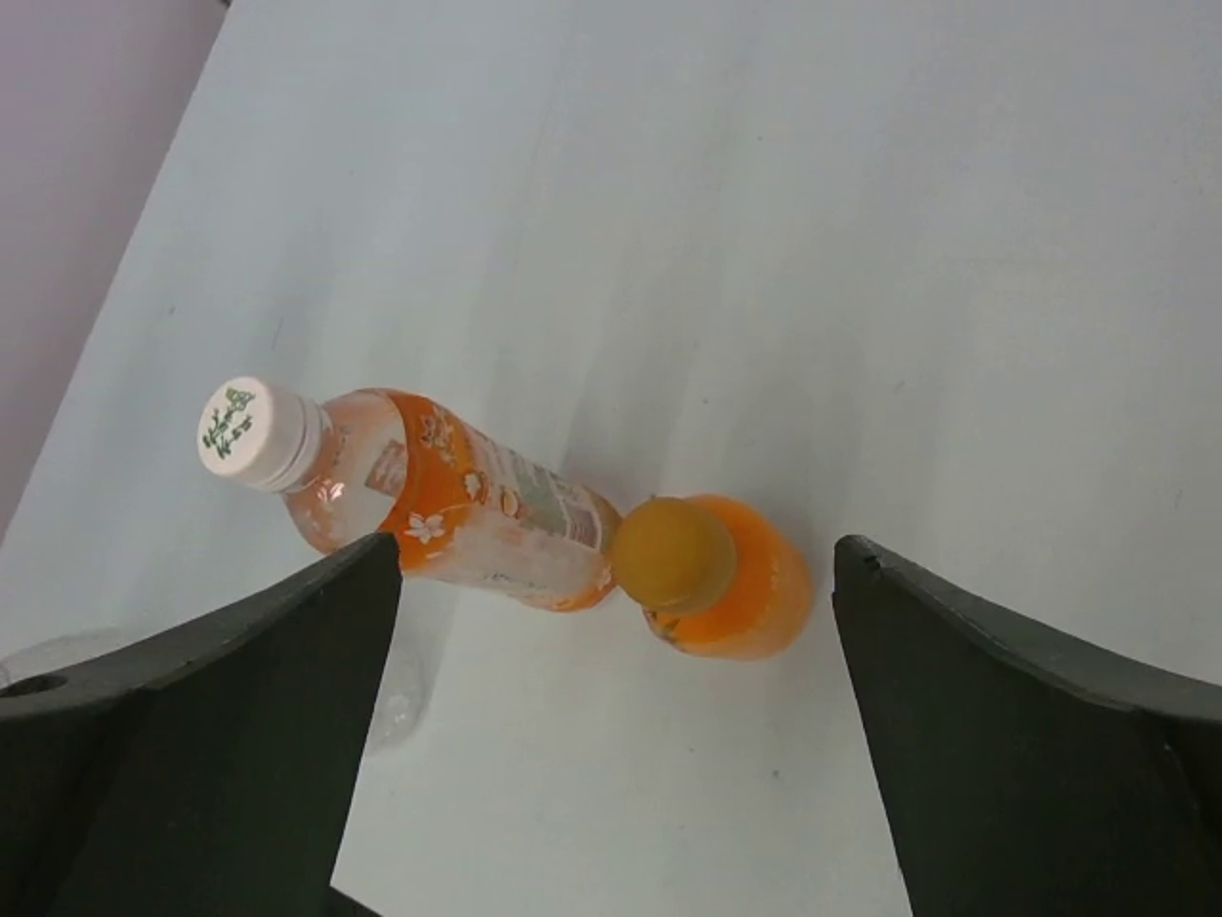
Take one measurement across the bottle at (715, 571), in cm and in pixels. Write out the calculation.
Real size ≈ 6.1 cm
Endpoints: (655, 632), (767, 520)
Size in pixels = √((767 − 655)² + (632 − 520)²) = 158 px
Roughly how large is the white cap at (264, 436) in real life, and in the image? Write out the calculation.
Real size ≈ 3.3 cm
Endpoints: (203, 416), (318, 454)
Size in pixels = √((318 − 203)² + (454 − 416)²) = 121 px
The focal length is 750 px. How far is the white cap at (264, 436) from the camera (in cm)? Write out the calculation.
Distance from the camera = focal length × real size ÷ size in pixels = 750 × 3.3 ÷ 121 = 20.5 cm
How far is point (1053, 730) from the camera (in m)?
0.07
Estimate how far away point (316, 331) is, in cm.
54.0
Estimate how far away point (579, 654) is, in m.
0.39
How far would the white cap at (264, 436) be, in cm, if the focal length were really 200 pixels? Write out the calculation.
Distance from the camera = focal length × real size ÷ size in pixels = 200 × 3.3 ÷ 121 = 5.5 cm
